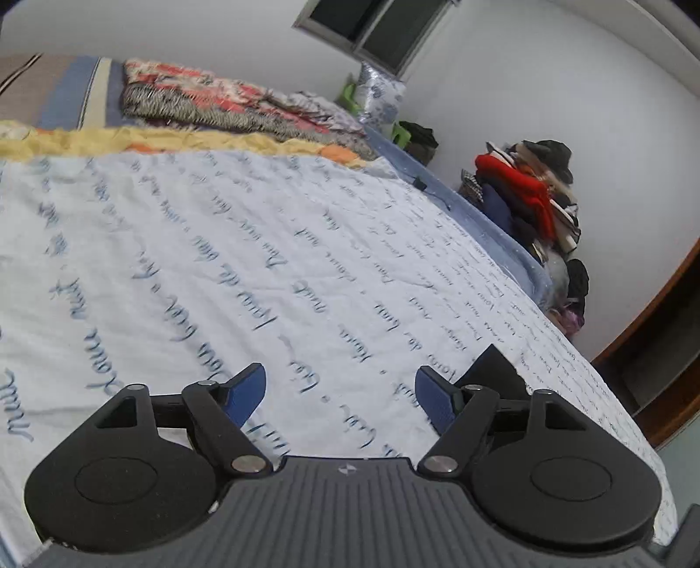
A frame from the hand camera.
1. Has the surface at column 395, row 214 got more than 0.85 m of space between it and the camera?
nope
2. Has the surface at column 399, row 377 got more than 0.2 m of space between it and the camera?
yep
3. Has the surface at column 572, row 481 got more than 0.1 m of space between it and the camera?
nope
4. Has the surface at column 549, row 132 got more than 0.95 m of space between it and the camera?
yep
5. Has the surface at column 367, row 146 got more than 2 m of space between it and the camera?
nope
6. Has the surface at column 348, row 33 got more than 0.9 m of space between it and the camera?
yep
